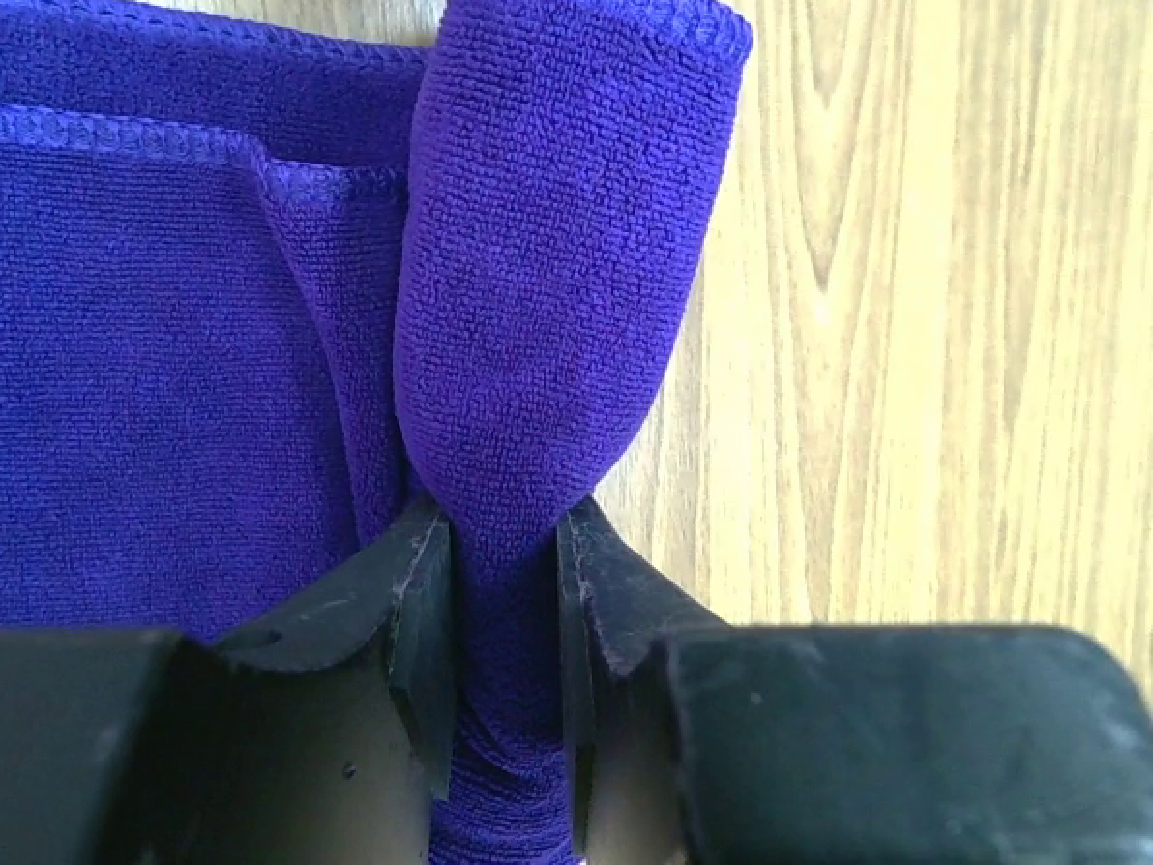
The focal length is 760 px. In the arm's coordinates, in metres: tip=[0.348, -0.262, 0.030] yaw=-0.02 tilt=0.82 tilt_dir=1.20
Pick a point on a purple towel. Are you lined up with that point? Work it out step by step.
Purple towel: pixel (171, 285)
Where the gripper would land if lowered vertically: (487, 478)
Gap right in the picture: about -0.060 m
Gap up in the picture: about 0.041 m
Picture right, in the arm's axes = (cos(yaw), sin(yaw)) = (cos(-0.02), sin(-0.02)) = (1.000, -0.020)
Picture up, in the arm's axes = (-sin(yaw), cos(yaw)) = (0.020, 1.000)
Move = gap right * picture right + gap up * picture up = -0.060 * (1.000, -0.020) + 0.041 * (0.020, 1.000) = (-0.059, 0.042) m
Target = tip + move = (0.348, -0.262) + (-0.059, 0.042) = (0.289, -0.220) m
Length of the move = sqrt((-0.059)^2 + 0.042^2) = 0.072 m
Lined up (within 0.02 m)? 0.072 >= 0.02, so no
